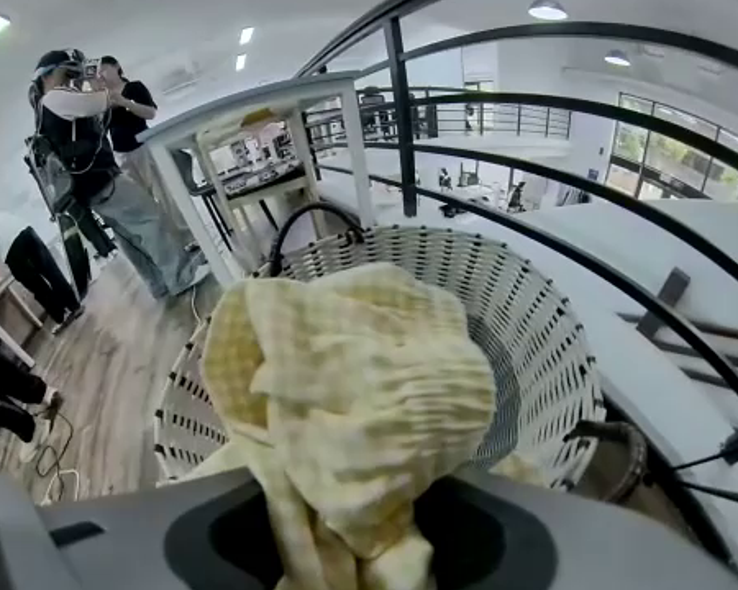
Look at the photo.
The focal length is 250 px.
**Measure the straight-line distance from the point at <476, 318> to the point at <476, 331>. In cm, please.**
2.4 cm

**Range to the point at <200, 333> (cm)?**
23.2 cm

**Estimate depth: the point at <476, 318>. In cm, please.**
39.7 cm

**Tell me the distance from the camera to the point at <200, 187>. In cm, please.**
128.3 cm

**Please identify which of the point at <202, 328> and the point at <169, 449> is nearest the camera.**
the point at <169, 449>

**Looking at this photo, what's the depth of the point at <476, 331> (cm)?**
40.2 cm

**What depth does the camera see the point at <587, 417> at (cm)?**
14.2 cm

